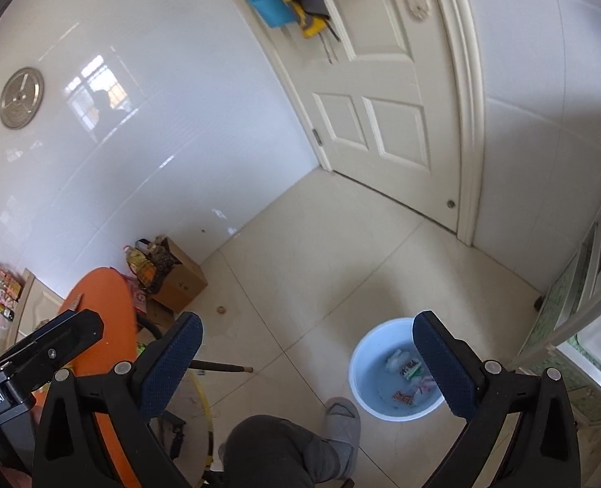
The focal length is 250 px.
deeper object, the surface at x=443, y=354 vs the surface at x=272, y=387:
the surface at x=272, y=387
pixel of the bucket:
x=363, y=364
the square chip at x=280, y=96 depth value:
not in this picture
